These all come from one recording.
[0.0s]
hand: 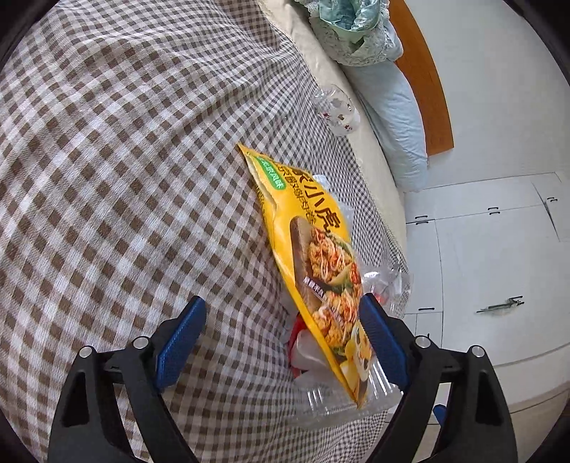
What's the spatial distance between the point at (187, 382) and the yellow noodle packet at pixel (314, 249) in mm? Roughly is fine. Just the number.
115
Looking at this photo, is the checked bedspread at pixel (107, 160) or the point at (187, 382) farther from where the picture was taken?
point at (187, 382)
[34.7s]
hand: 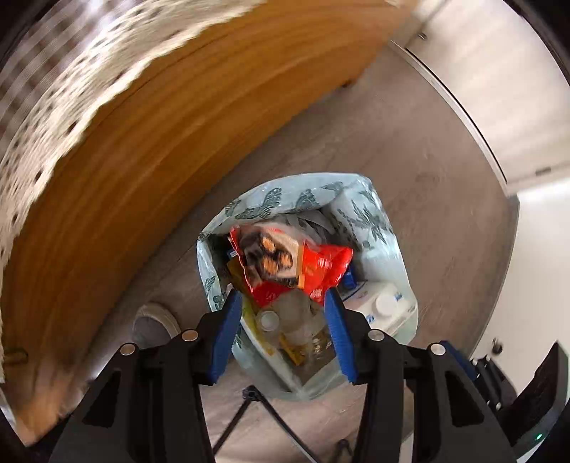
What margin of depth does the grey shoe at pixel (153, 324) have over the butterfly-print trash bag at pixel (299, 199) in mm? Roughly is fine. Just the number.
108
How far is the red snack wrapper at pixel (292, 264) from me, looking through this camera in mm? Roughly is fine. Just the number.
253
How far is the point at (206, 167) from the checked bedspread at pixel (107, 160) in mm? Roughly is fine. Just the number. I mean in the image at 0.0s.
67
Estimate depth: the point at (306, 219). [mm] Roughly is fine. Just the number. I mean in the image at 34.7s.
305
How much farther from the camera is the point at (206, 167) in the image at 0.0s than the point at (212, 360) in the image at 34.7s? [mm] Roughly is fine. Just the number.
66
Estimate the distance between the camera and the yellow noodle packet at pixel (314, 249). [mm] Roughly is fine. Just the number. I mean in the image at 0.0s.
140
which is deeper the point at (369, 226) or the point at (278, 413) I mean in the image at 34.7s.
point at (278, 413)
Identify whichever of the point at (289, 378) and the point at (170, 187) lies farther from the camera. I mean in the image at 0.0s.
point at (289, 378)
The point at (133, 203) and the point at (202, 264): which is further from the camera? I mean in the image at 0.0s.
point at (202, 264)
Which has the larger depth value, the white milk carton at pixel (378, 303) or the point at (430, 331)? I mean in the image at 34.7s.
point at (430, 331)
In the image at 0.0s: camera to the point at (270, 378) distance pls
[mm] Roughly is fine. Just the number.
164
